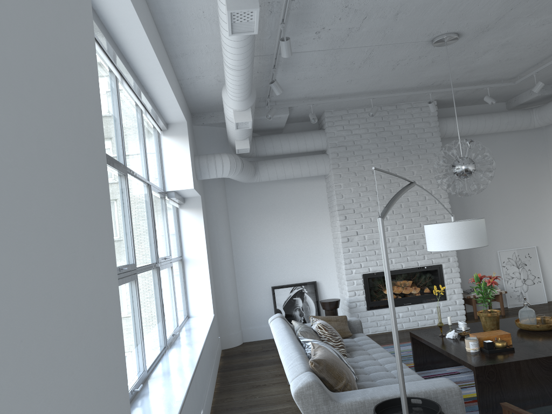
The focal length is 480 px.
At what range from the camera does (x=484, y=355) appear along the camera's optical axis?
372cm

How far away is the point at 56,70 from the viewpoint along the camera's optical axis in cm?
137

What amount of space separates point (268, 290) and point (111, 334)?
5.68 m

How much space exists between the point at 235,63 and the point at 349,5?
1.08 meters

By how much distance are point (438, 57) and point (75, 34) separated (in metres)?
4.44

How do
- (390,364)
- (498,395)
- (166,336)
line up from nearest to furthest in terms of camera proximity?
(498,395) → (390,364) → (166,336)

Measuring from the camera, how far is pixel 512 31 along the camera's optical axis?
15.3ft

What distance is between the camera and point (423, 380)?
2.91 meters

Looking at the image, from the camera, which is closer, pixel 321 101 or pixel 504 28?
pixel 504 28

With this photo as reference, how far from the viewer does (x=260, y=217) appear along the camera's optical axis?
7.28 m

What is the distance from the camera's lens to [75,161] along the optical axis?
4.73ft

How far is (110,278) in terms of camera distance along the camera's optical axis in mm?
1669

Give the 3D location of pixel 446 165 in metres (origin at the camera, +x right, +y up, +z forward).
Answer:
(1.57, 0.38, 4.42)

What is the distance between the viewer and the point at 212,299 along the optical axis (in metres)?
6.34

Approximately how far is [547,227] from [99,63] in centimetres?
2050

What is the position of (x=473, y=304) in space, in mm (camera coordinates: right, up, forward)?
(2838, -1405, 6867)

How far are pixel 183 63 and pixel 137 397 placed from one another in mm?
2934

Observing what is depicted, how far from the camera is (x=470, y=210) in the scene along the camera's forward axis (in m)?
7.52

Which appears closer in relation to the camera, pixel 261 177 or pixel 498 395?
pixel 498 395

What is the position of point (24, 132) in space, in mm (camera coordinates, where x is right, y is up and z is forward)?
(-581, 171, 1105)

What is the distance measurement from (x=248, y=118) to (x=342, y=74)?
1.54 metres

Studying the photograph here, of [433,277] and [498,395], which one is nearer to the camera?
[498,395]

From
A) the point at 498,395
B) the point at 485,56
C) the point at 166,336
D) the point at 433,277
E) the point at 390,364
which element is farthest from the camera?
the point at 433,277
